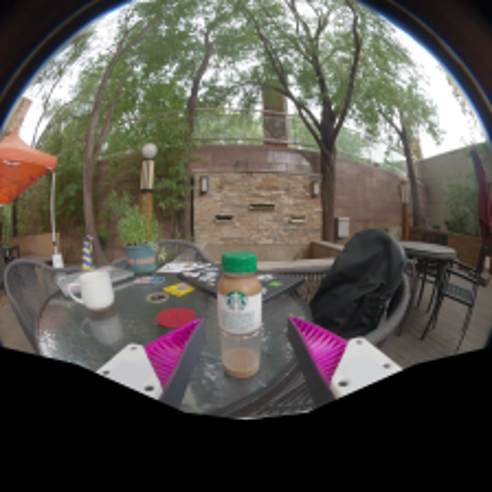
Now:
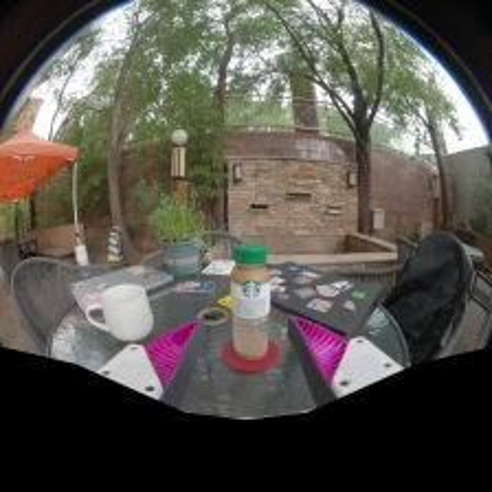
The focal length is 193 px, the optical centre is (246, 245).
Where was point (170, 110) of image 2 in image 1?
[143, 123]
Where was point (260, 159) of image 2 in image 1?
[225, 172]
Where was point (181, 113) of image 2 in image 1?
[153, 125]
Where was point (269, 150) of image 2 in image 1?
[234, 163]
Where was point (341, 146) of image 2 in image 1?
[306, 157]
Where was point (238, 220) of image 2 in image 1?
[203, 231]
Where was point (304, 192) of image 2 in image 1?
[267, 203]
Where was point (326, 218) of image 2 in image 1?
[289, 227]
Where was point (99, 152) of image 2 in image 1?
[76, 162]
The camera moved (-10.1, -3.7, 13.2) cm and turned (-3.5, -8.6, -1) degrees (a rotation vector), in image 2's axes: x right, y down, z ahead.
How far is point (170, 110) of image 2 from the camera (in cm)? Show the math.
In image 1: (143, 123)
Lens distortion: too large to triangulate
Depth: about 242.2 cm
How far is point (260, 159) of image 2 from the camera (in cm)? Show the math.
In image 1: (225, 172)
Lens distortion: too large to triangulate
Depth: about 313.8 cm
